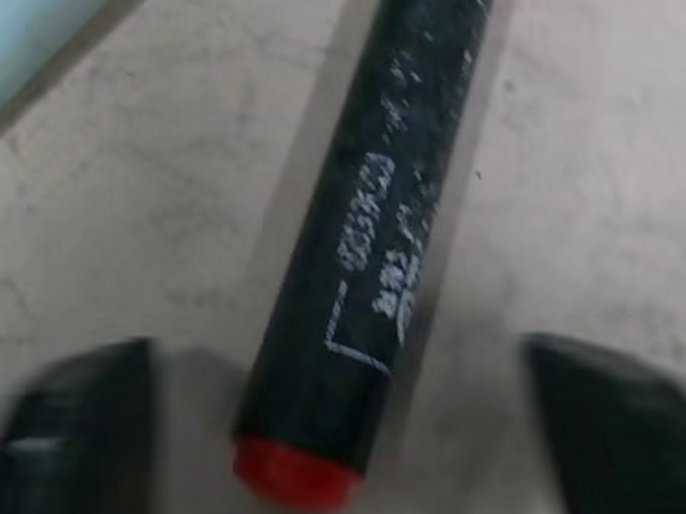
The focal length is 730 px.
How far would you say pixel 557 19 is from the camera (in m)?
0.133

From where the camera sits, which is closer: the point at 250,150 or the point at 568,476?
the point at 568,476

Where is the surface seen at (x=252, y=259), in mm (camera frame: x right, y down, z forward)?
(-14, 0, 115)

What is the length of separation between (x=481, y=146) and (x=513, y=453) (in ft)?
0.162

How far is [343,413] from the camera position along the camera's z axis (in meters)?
0.091

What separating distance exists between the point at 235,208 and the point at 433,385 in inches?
1.65

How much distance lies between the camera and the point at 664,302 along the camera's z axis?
0.375 feet

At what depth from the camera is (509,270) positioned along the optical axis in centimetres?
11.6

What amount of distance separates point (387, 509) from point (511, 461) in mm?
19

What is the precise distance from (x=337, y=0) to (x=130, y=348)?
7.6 cm

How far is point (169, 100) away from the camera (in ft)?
0.412

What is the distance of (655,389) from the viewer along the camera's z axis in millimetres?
82

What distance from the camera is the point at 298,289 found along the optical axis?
3.85 inches

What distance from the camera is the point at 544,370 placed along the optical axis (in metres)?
0.096

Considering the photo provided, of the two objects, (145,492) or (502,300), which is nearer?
(145,492)

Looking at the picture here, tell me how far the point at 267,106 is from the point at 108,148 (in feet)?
0.092

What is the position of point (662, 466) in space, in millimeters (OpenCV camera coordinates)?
(31, 21, 74)

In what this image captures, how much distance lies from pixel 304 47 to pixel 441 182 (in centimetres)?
4.0

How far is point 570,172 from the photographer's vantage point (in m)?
0.122

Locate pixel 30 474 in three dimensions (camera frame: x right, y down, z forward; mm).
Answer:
(-28, 20, 63)

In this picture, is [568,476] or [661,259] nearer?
[568,476]
